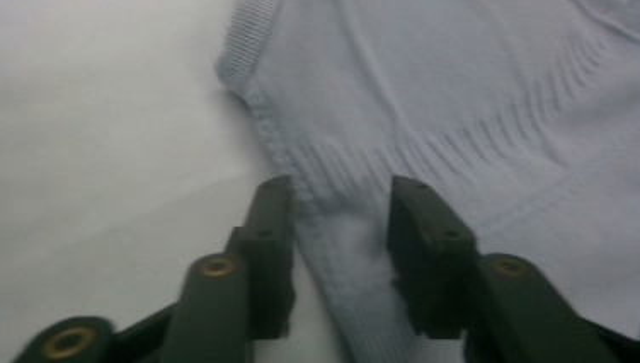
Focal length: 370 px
Which is the more distant of the surface at (305, 23) and the surface at (75, 259)?
the surface at (305, 23)

Estimate the camera's range to the surface at (94, 167).
approx. 10.6 cm

Depth check: which is nearer the camera, the surface at (5, 169) or the surface at (468, 23)?
the surface at (5, 169)

The surface at (196, 201) — depth?
approx. 10.9 cm

please estimate depth for the surface at (125, 92)
approx. 11.8 cm

Between the surface at (125, 92) and the surface at (75, 259), how far is it?
approx. 5.5 cm

